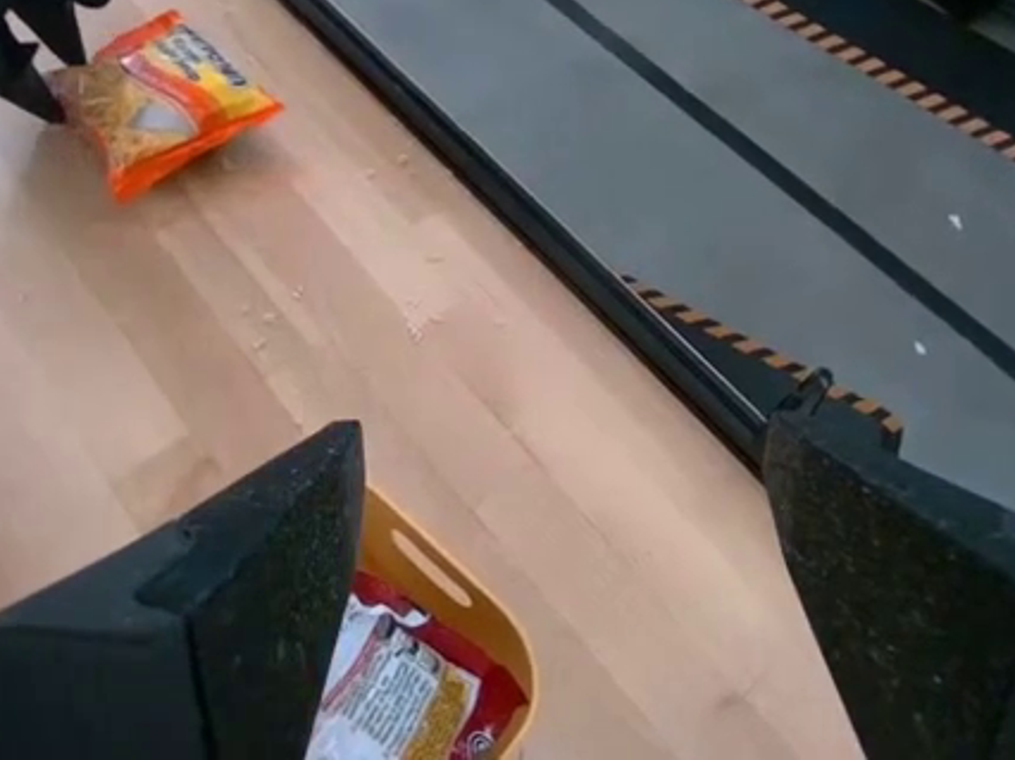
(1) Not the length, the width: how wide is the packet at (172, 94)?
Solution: 98 millimeters.
